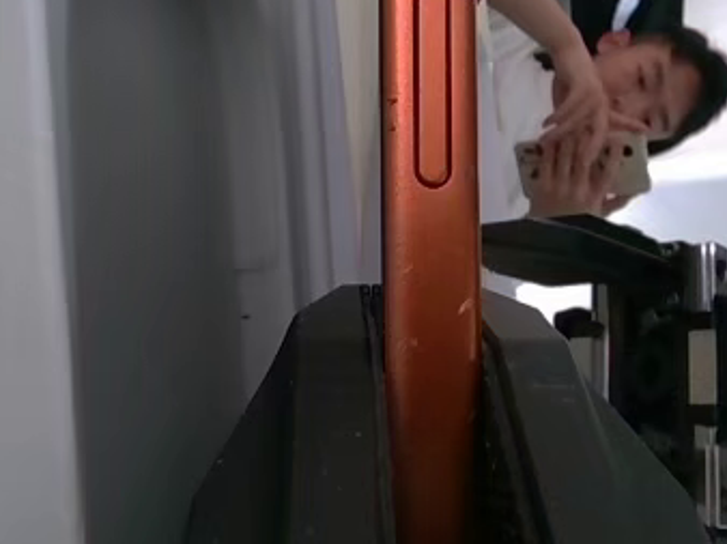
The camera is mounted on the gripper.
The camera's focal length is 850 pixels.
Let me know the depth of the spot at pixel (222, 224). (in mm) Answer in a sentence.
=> The distance from the camera to the spot at pixel (222, 224) comes out to 147 mm.
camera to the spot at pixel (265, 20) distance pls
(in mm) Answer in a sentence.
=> The range from the camera to the spot at pixel (265, 20) is 155 mm.
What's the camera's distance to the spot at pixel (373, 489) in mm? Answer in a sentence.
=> From the viewpoint of this photo, the spot at pixel (373, 489) is 62 mm away.
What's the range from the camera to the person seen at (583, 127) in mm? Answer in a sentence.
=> The distance from the camera to the person seen at (583, 127) comes out to 997 mm.
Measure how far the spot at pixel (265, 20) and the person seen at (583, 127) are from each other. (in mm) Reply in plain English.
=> Straight-line distance, the spot at pixel (265, 20) to the person seen at (583, 127): 895 mm.
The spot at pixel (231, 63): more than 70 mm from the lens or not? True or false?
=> true
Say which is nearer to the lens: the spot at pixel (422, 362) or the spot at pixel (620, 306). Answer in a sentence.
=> Between the spot at pixel (422, 362) and the spot at pixel (620, 306), the one that comes first in depth is the spot at pixel (422, 362).
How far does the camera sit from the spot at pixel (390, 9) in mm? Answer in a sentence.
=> In camera coordinates, the spot at pixel (390, 9) has a depth of 74 mm.
